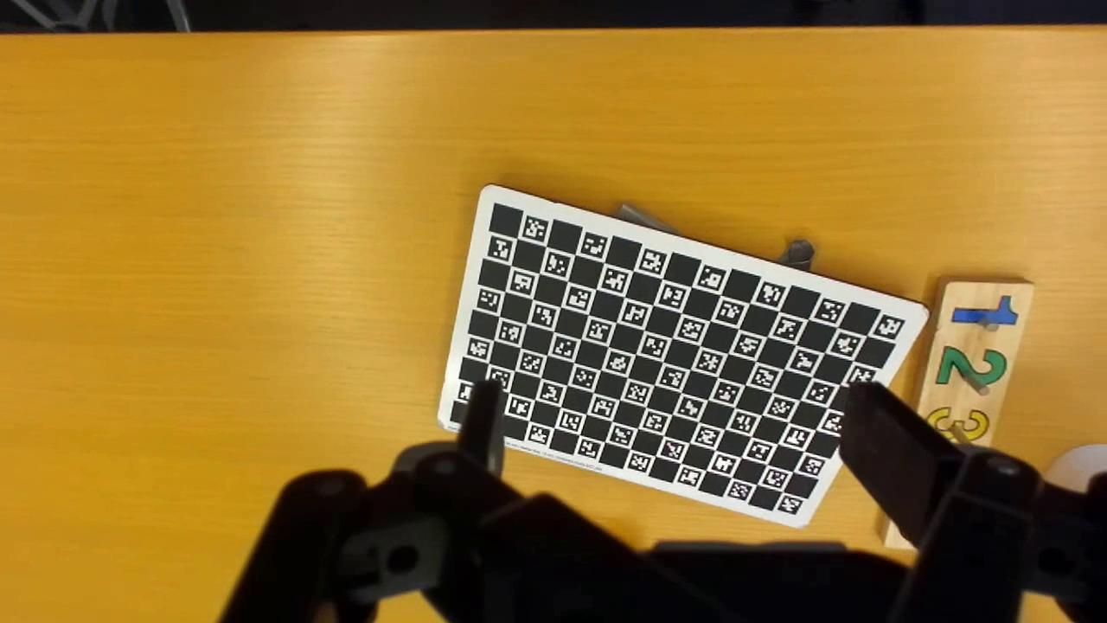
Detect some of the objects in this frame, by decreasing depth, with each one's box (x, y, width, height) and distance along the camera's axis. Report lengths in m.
black white checkerboard: [438, 186, 488, 340]; 0.449 m
wooden number puzzle board: [882, 280, 152, 269]; 0.415 m

